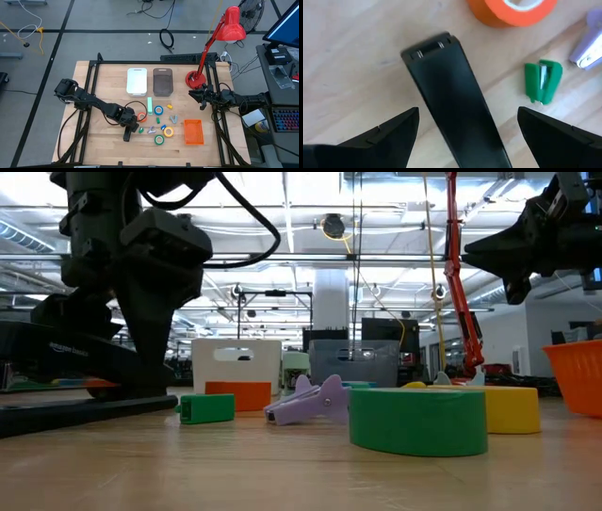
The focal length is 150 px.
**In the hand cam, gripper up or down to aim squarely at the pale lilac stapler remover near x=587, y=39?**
up

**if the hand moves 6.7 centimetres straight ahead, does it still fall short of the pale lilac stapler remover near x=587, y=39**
no

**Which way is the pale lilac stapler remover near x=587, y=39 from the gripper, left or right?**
right

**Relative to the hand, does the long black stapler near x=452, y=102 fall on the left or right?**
left

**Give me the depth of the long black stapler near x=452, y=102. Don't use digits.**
ten centimetres

